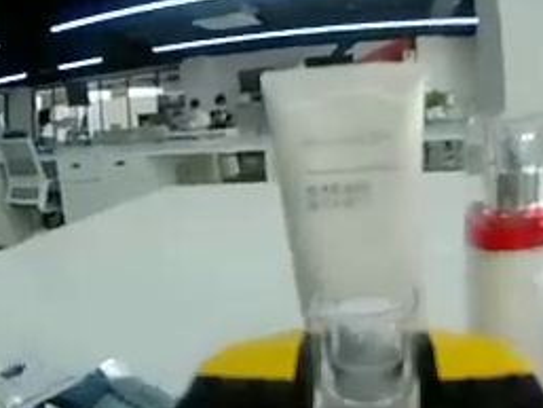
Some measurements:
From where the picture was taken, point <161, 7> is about 4.54 meters away.
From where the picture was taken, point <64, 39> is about 4.99 meters away.
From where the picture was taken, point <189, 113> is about 4.88 meters away.
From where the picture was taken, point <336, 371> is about 0.11 meters away.
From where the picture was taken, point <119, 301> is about 0.44 meters away.
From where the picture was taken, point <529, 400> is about 0.07 meters away.
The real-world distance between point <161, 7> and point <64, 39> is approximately 1.51 meters.
